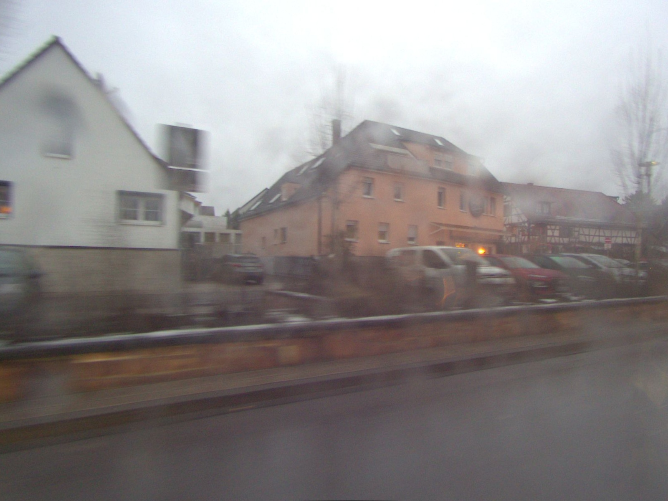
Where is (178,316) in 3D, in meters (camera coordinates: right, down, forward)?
(-1.93, 0.79, 5.21)

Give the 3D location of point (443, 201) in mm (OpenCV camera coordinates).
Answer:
(7732, -3342, 28697)

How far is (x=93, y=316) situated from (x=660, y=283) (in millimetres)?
13504

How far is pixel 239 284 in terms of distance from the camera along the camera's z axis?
570 centimetres

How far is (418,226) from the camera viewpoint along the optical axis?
89.6 feet

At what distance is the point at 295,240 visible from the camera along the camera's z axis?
26.9 metres

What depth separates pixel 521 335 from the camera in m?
6.91

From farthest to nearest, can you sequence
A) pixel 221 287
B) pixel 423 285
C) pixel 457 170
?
1. pixel 457 170
2. pixel 423 285
3. pixel 221 287

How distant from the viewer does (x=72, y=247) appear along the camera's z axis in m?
16.4

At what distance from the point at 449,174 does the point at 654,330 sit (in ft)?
73.0

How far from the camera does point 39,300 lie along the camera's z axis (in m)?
4.62

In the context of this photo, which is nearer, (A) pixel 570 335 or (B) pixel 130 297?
(B) pixel 130 297

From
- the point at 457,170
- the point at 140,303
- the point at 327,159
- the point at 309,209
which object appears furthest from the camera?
the point at 457,170

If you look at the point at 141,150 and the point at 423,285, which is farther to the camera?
the point at 141,150

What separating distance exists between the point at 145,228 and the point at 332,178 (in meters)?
10.0

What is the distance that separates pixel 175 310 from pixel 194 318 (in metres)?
0.31

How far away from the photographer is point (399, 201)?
2649 centimetres

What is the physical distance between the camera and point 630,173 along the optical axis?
35.6ft

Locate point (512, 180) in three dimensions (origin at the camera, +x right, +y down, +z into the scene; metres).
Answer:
(22.45, -8.44, 50.79)

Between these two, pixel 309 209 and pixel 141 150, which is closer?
pixel 141 150

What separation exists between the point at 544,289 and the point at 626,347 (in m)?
2.83

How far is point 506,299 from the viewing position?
7887 mm

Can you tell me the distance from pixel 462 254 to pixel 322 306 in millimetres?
3368
